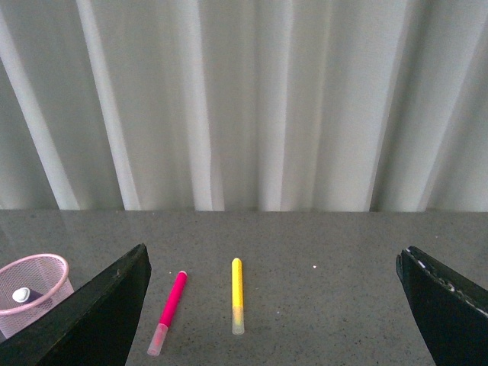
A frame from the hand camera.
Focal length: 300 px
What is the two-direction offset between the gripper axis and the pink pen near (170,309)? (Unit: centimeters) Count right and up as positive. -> (-11.0, -28.3)
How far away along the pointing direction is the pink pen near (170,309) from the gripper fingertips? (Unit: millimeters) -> 197
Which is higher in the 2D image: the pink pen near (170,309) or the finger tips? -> the finger tips
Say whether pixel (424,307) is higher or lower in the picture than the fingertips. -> lower
